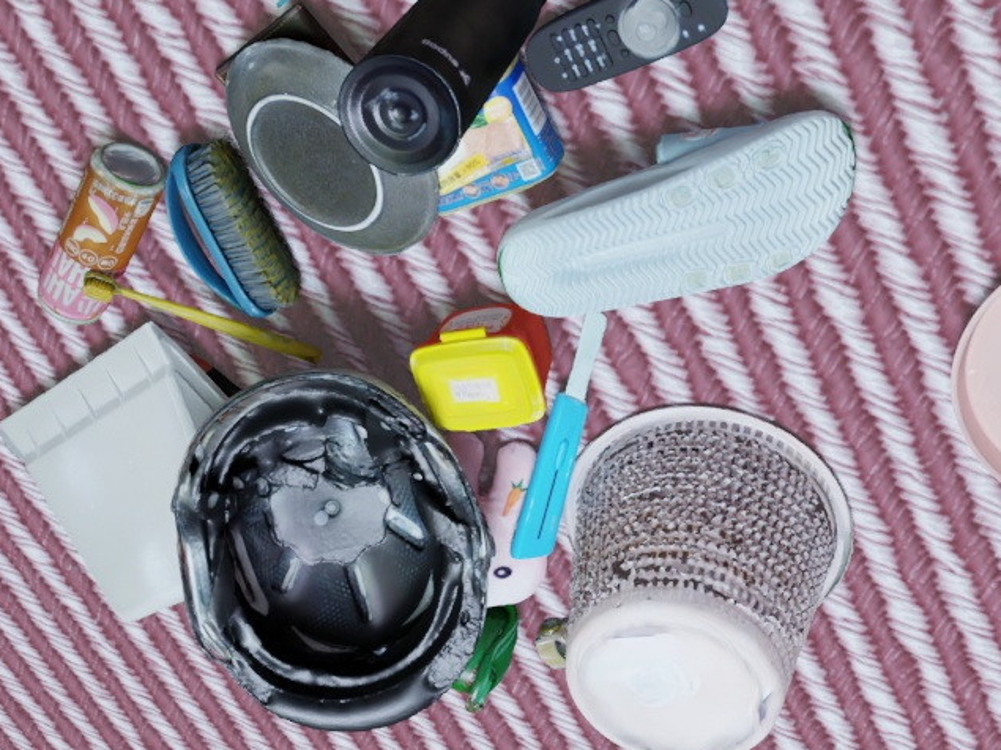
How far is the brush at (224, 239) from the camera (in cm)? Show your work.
Edges: (180, 147), (271, 315)
Real size across the view ≈ 14.2 cm
Size in the image = √((271 − 180)² + (315 − 147)²) = 191 px
Focal length ≈ 1450 px
Distance = focal length × real size / size in the image = 1450 × 14.2 / 191 = 107.8 cm
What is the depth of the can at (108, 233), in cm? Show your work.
Edges: (138, 145), (62, 319)
Real size across the view ≈ 14.5 cm
Size in the image = √((138 − 62)² + (319 − 145)²) = 190 px
Distance = focal length × real size / size in the image = 1450 × 14.5 / 190 = 110.7 cm
